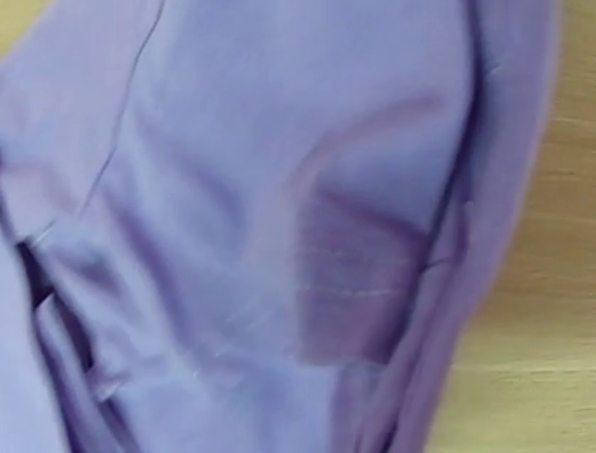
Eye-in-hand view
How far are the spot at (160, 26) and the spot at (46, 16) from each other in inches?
approx 2.6 inches
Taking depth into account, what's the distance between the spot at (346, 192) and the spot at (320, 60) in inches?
Around 2.0 inches, point to point.
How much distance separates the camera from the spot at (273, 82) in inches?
Estimated at 8.3 inches.
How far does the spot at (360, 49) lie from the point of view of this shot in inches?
That's 8.1 inches.
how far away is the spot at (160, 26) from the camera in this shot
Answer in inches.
I'd say 8.7 inches.
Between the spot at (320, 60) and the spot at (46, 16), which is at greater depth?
The spot at (46, 16) is farther.
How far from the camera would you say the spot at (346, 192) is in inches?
About 7.8 inches.
